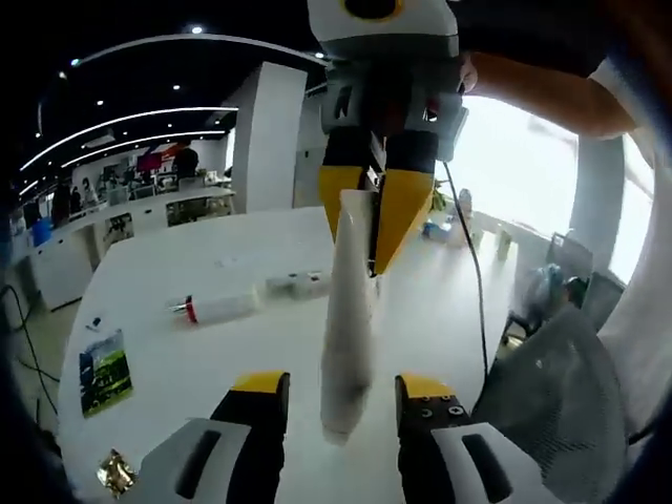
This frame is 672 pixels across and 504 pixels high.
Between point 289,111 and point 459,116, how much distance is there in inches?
119.86

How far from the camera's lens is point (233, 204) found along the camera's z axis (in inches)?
106.87

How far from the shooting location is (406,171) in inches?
3.31

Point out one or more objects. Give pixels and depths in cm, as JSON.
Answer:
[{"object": "long white squeeze tube", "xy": [350, 336], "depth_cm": 9.1}, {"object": "white desk", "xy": [190, 357], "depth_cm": 24.6}]

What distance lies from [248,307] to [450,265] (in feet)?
2.074

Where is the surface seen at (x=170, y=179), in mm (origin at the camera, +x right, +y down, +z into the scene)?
(-2961, -1608, 2663)

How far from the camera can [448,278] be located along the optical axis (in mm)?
586

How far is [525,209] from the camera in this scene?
1547mm

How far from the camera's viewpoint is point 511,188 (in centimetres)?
159.9

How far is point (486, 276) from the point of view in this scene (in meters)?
0.637

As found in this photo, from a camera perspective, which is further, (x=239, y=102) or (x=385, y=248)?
(x=239, y=102)

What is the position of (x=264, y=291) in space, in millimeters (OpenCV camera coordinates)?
(-162, 37, 429)

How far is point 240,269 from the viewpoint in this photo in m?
0.504

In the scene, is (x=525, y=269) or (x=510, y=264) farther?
(x=525, y=269)

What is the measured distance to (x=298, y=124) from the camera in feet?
7.941

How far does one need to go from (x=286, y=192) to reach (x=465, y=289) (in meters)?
2.758

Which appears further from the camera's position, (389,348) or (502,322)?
(502,322)

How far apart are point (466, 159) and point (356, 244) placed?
8.233ft
